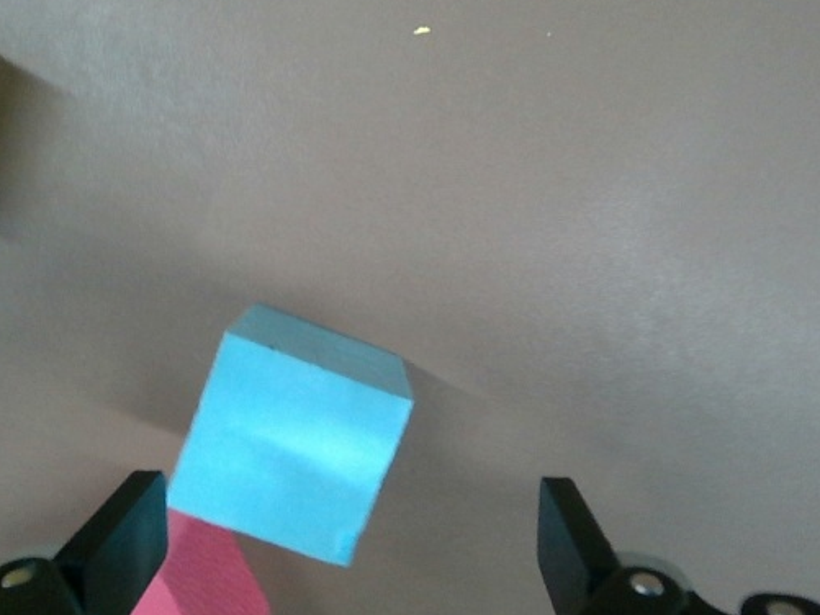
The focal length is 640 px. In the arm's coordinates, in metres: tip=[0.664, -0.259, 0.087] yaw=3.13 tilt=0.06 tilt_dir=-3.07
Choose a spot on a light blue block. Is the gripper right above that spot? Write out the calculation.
Light blue block: pixel (295, 434)
Where the gripper would land: (353, 460)
Error right in the picture ≈ -0.018 m
Error up in the picture ≈ 0.010 m
Picture right, in the arm's axes = (cos(yaw), sin(yaw)) = (cos(3.13), sin(3.13)) = (-1.000, 0.012)
Picture up, in the arm's axes = (-sin(yaw), cos(yaw)) = (-0.012, -1.000)
Move = error right · picture right + error up · picture up = -0.018 · (-1.000, 0.012) + 0.010 · (-0.012, -1.000) = (0.018, -0.010) m
Target = tip + move = (0.664, -0.259) + (0.018, -0.010) = (0.682, -0.269) m
Length of the move = √(0.018² + (-0.010)²) = 0.021 m
Lined up (within 0.02 m)? 0.021 ≥ 0.02, so no
